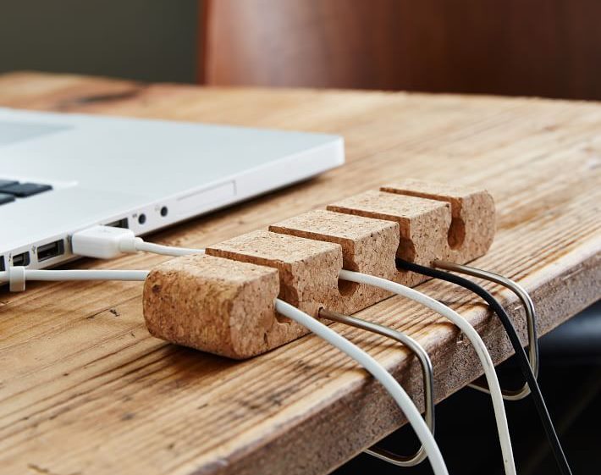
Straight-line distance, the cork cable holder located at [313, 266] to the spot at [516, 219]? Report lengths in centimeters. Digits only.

17.1

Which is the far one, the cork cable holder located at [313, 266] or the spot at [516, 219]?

spot at [516, 219]

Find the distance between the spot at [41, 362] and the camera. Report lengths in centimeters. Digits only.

45.6

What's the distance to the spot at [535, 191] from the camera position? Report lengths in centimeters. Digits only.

65.4

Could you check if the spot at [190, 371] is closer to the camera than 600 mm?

yes

